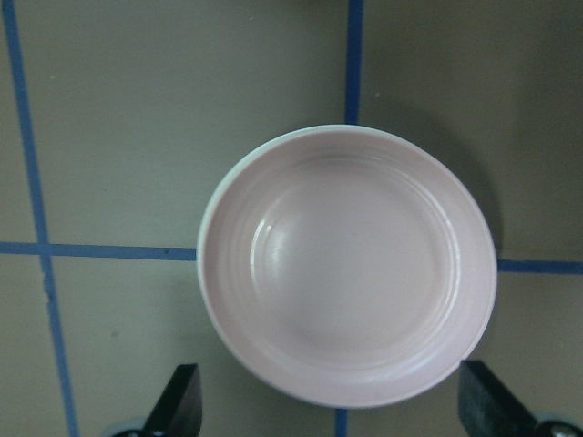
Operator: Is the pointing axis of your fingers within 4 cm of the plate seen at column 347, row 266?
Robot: Yes.
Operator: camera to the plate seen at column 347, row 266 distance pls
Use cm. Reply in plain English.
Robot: About 31.9 cm.
